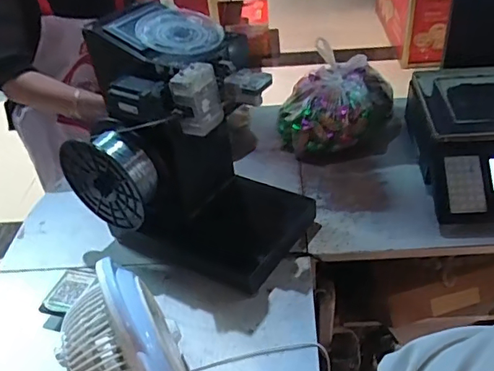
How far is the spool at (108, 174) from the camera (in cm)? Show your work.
Edges: (112, 130), (112, 226)
Actual size ≈ 18.2 cm
Size in the image = 226 - 130 = 96 px
Focal length ≈ 500 px
Depth = focal length × actual size / size in the image = 500 × 18.2 / 96 = 94.8 cm
